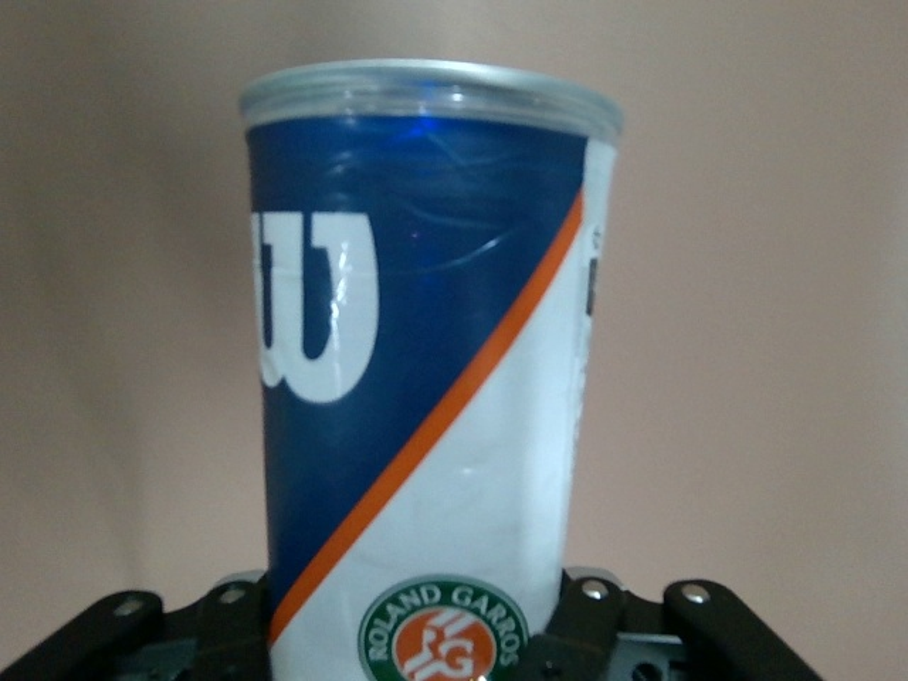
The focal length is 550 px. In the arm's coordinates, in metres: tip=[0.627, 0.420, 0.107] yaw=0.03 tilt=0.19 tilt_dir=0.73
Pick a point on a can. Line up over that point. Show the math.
Can: at (430, 195)
Where the gripper would land: (421, 542)
Gap right in the image ≈ -0.005 m
Gap up in the image ≈ 0.083 m
Image right, in the arm's axes = (cos(yaw), sin(yaw)) = (cos(0.03), sin(0.03)) = (1.000, 0.030)
Image up, in the arm's axes = (-sin(yaw), cos(yaw)) = (-0.030, 1.000)
Move = gap right * image right + gap up * image up = -0.005 * (1.000, 0.030) + 0.083 * (-0.030, 1.000) = (-0.007, 0.083) m
New position = tip + move = (0.627, 0.420) + (-0.007, 0.083) = (0.620, 0.503) m
Distance to move = sqrt((-0.007)^2 + 0.083^2) = 0.083 m
Already lined up (within 0.02 m)? 0.083 >= 0.02, so no
